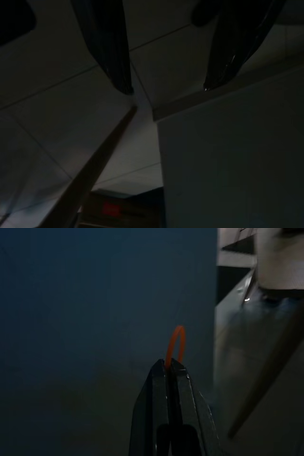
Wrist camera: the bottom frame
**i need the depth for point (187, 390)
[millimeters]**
78

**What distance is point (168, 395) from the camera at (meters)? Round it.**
0.08

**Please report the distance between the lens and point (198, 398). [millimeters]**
78

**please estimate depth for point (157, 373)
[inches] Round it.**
3

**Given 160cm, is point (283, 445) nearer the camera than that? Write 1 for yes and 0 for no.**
1

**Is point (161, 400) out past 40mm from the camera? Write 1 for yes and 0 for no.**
1

